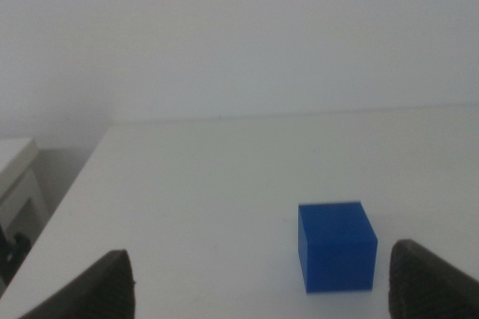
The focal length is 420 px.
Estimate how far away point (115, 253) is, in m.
0.11
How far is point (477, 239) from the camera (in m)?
0.37
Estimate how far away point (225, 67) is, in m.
0.59
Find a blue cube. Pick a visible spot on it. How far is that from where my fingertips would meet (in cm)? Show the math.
Where the fingertips would meet: at (265, 277), depth ≈ 11.9 cm
Blue cube: at (337, 237), depth ≈ 29.8 cm
Ahead = object depth − fingertip depth = 29.8 − 11.9 = 17.9 cm
Right of the fingertips ≈ 5.7 cm
Down from the fingertips ≈ 1.8 cm
Straight-line distance = √(ahead² + right² + down²) = √(17.9² + 5.7² + 1.8²) = 18.9 cm
